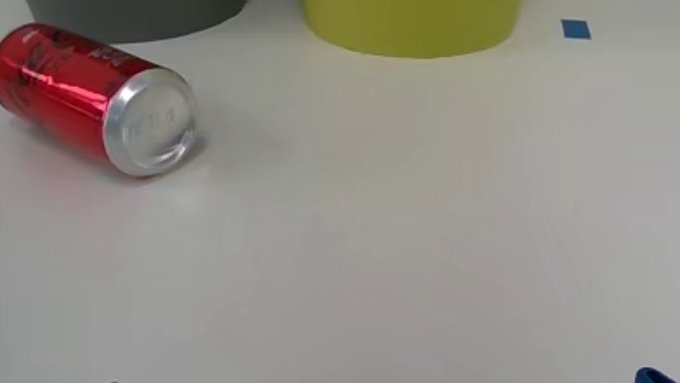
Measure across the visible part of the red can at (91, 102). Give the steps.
Real span ≈ 5.3 cm
Endpoints: (70, 148), (117, 49)
Apparent span = sqrt((117 - 70)^2 + (148 - 49)^2) = 110 px
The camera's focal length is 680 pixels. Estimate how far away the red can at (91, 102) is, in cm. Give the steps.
Depth = focal length * real span / apparent span = 680 * 5.3 / 110 = 32.8 cm
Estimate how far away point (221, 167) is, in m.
0.338
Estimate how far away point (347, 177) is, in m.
0.332
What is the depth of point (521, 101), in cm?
40.2
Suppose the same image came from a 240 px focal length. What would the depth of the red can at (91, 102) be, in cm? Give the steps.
Depth = focal length * real span / apparent span = 240 * 5.3 / 110 = 11.6 cm
